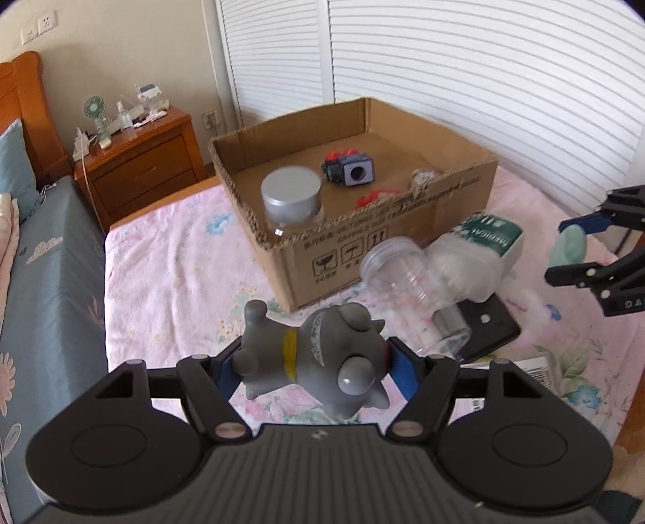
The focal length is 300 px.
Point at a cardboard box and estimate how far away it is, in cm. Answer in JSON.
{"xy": [395, 225], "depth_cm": 23.6}
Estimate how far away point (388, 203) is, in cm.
21.4
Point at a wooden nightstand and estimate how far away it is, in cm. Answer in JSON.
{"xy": [141, 161], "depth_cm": 88.0}
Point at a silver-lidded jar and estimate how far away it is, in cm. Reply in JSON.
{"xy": [290, 197], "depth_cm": 18.3}
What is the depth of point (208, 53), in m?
1.086
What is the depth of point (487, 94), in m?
0.429
